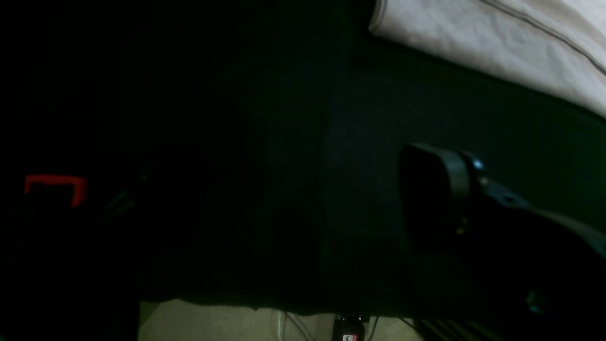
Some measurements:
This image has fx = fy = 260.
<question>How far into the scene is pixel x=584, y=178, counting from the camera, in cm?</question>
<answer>20.5 centimetres</answer>
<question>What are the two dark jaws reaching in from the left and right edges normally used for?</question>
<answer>Gripping objects</answer>
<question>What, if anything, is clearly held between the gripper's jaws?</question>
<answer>Nothing is clearly held between the jaws.</answer>
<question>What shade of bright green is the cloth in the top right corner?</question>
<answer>It's not green; it's whitish.</answer>
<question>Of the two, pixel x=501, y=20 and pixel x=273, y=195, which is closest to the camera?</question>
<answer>pixel x=273, y=195</answer>
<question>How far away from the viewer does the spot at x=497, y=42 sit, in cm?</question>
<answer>19.7 centimetres</answer>
